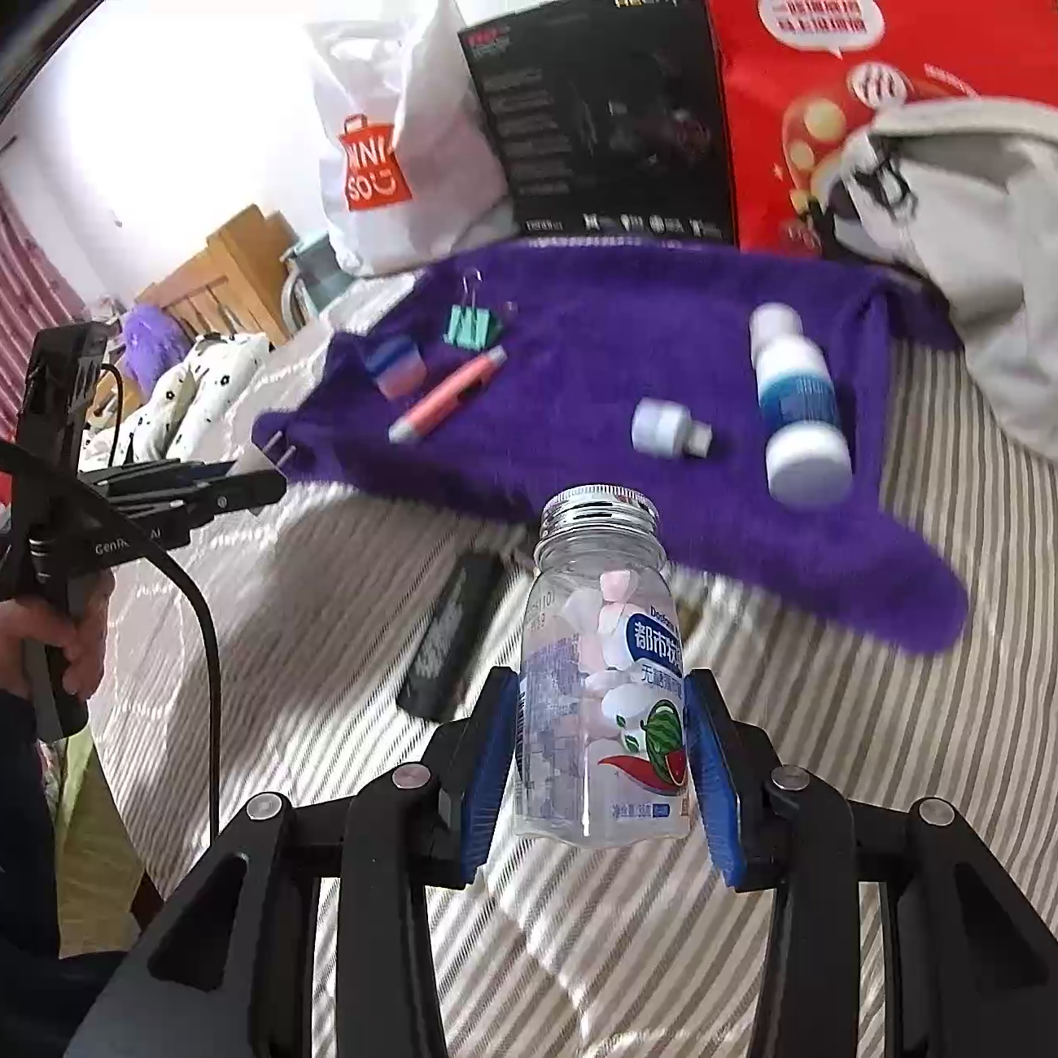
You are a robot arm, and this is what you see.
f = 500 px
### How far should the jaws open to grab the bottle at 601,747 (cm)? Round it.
approximately 3 centimeters

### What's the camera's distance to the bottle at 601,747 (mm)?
approximately 84 millimeters

